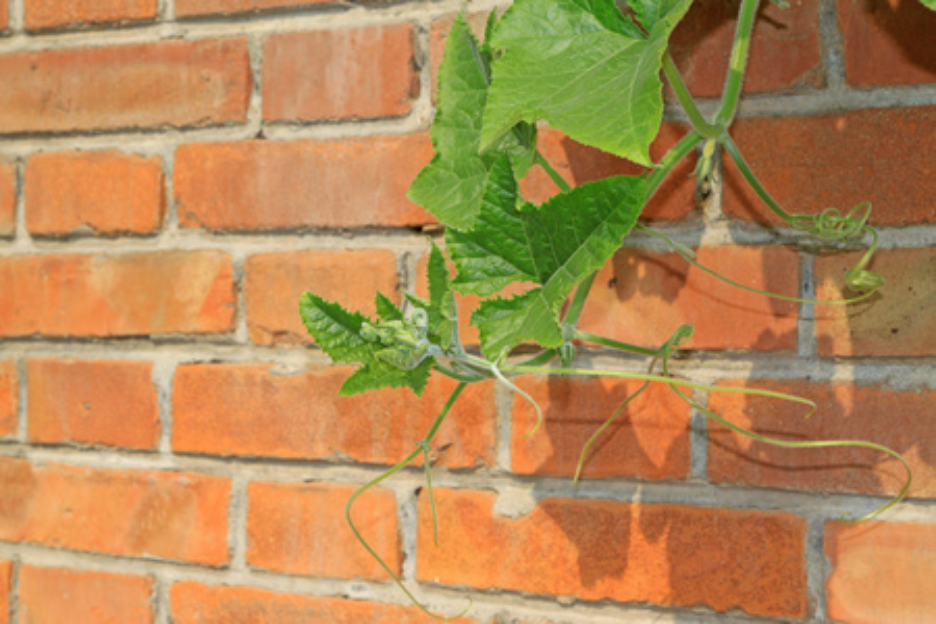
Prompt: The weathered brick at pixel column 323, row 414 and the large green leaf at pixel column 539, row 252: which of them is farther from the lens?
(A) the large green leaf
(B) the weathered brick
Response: (B)

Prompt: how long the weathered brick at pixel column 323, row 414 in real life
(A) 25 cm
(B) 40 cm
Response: (A)

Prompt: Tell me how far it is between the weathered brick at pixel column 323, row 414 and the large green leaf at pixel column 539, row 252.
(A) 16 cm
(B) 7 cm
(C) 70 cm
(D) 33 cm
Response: (D)

